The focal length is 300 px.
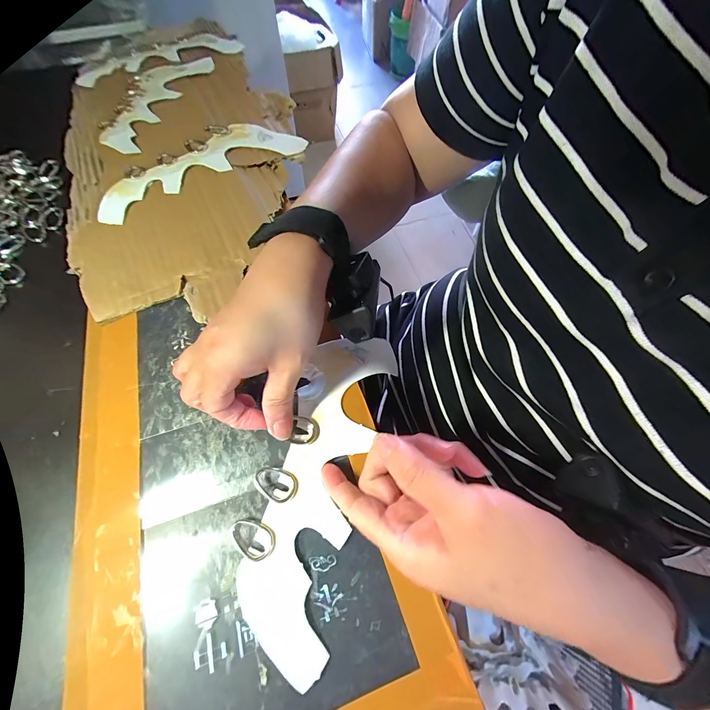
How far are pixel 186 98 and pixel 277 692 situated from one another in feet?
2.014

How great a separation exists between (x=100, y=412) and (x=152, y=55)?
0.488m

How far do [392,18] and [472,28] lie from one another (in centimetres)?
164.4

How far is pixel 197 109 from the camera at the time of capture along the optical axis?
0.434m

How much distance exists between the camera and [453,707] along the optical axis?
0.162 m

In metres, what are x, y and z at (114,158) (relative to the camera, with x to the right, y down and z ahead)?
(-0.266, -0.218, 0.333)

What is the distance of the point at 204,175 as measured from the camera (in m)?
0.332

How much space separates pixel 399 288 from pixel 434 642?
1325 mm

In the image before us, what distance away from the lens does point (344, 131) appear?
1712mm

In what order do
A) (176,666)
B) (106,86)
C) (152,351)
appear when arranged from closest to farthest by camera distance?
(176,666) → (152,351) → (106,86)

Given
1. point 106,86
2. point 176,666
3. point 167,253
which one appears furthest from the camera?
point 106,86

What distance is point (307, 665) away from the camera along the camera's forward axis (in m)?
0.165

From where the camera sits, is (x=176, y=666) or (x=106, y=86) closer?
(x=176, y=666)

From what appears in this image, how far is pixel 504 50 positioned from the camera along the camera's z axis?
7.51 inches

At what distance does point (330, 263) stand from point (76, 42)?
1.779ft

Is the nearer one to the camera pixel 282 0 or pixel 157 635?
pixel 157 635

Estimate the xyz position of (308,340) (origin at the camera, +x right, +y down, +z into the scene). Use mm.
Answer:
(-28, -9, 179)

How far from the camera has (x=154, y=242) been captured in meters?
0.284

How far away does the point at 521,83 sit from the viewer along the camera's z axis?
7.71 inches

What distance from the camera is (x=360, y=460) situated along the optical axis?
0.214 m

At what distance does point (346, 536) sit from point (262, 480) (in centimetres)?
6.8

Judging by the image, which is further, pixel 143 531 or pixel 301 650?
pixel 143 531

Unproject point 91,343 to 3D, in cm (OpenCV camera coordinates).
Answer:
(-22.0, -1.0, 25.1)
